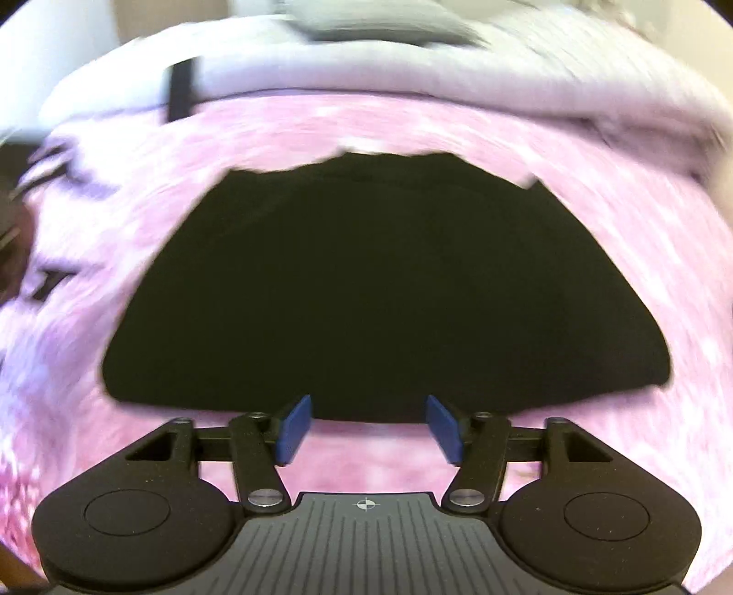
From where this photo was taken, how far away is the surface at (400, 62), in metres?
approx. 0.510m
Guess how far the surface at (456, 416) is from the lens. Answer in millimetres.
approx. 96mm
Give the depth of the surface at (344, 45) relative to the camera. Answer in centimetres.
approx. 50.9cm
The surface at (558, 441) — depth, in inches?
approx. 2.7in
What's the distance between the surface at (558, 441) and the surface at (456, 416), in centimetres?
approx. 3.4cm
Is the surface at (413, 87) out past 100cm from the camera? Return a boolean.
false
